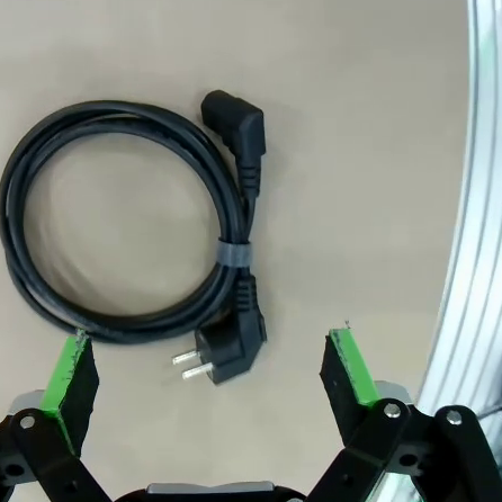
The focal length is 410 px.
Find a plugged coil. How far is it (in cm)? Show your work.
Pixel: (233, 254)
Edges: (130, 102), (132, 343)
Size in pixels = √((132 − 130)² + (343 − 102)²) = 241 px
Actual size ≈ 14.2 cm
Distance from the camera = focal length × actual size ÷ size in pixels = 410 × 14.2 ÷ 241 = 24.2 cm
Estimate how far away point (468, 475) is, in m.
0.072
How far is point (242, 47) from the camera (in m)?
0.215
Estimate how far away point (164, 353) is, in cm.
26.0
